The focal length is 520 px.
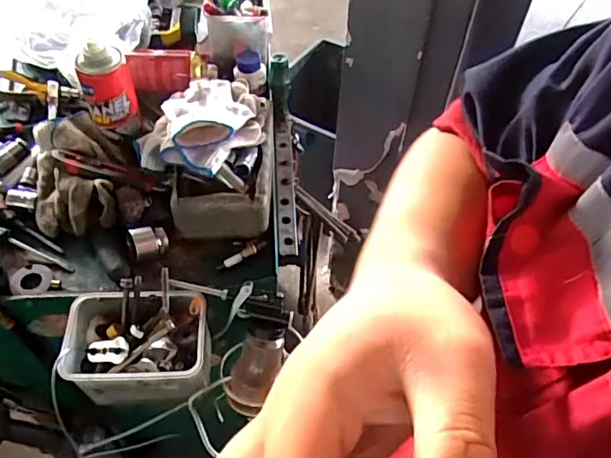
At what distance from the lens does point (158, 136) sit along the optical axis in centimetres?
69.6

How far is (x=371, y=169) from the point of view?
1.202 metres

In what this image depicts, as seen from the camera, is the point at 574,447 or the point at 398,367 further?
the point at 574,447

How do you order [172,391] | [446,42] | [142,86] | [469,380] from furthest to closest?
[446,42] > [142,86] > [172,391] > [469,380]

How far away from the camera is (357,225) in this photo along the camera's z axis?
1.455 meters

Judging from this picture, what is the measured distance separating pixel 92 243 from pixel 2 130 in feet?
1.030

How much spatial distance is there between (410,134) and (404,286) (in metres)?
0.936

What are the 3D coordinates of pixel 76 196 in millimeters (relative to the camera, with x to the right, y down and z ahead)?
(-296, -41, 665)

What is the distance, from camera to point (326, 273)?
163.9 cm

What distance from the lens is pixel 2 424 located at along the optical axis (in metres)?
0.734

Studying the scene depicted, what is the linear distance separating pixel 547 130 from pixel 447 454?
0.667 feet

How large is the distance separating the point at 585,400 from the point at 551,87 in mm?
167

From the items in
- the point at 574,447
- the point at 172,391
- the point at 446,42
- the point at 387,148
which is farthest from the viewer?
the point at 387,148

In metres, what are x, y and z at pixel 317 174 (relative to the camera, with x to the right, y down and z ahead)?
(0.033, -0.155, 1.503)

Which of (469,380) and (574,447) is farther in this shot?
(574,447)

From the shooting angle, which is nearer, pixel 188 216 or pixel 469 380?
pixel 469 380

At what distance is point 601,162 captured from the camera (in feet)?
0.817

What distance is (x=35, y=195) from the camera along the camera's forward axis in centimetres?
70.3

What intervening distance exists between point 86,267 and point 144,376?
0.582 ft

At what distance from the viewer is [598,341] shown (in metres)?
0.218

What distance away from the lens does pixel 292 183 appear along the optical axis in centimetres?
75.0

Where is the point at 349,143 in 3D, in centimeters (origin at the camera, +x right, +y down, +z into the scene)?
(9.8, -19.1, 118.8)

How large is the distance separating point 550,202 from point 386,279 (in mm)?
99
